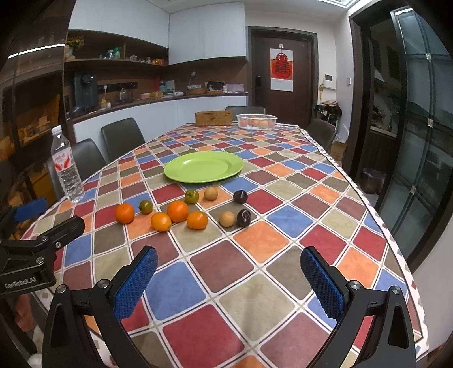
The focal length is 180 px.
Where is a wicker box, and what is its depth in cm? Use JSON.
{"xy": [203, 118], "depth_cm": 109.7}
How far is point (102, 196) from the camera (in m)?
0.380
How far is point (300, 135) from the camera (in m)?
0.892
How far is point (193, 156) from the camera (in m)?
0.542
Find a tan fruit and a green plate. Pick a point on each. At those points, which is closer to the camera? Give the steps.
Tan fruit: pixel (227, 220), depth ≈ 27.7 cm
Green plate: pixel (206, 166), depth ≈ 49.3 cm
Compare the depths: 27.7 < 49.3
Closer: tan fruit
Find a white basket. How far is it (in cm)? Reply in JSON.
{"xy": [252, 122], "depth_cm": 94.7}
